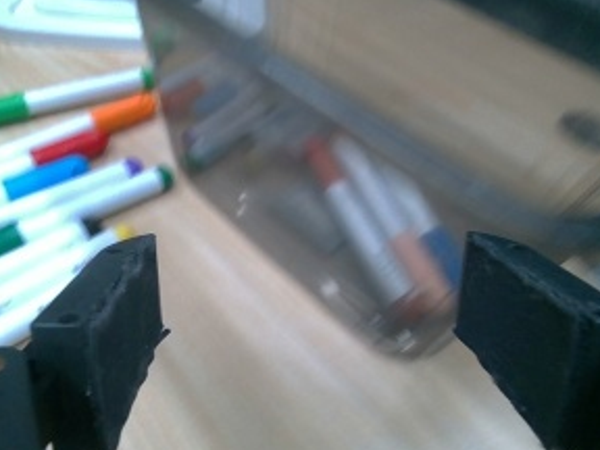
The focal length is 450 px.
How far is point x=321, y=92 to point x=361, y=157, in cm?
2.4 cm
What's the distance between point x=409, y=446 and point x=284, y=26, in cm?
Just about 26.3 cm.
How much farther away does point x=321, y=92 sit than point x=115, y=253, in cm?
Depth difference is 5.3 cm.
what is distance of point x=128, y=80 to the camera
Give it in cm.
32.2 cm from the camera.
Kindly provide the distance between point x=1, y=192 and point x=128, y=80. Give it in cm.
About 12.7 cm, straight-line.
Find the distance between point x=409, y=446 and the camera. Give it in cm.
20.1 cm, roughly.
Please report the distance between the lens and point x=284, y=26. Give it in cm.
About 30.8 cm from the camera.
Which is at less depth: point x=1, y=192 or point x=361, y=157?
Point x=361, y=157, it seems.
